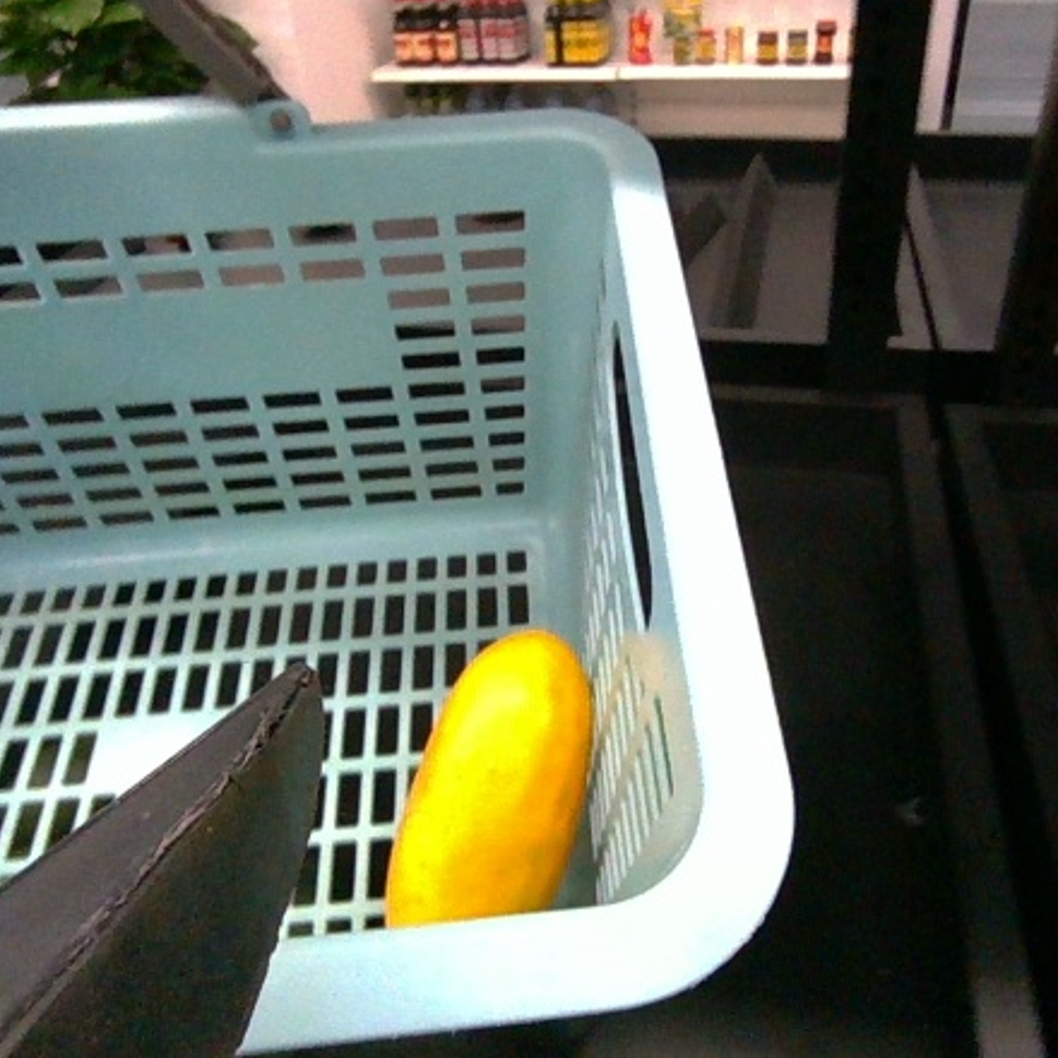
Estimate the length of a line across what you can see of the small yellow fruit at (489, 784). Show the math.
Real size ≈ 5.1 cm
Endpoints: (421, 765), (581, 811)
Size in the image = √((581 - 421)² + (811 - 765)²) = 166 px
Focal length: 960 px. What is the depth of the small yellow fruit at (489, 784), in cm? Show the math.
Depth = focal length · real size / size in the image = 960 · 5.1 / 166 = 29.5 cm
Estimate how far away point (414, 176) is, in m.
0.33
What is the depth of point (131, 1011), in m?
0.07
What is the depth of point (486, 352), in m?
0.39
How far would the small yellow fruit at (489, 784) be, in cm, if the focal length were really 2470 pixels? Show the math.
Depth = focal length · real size / size in the image = 2470 · 5.1 / 166 = 75.9 cm
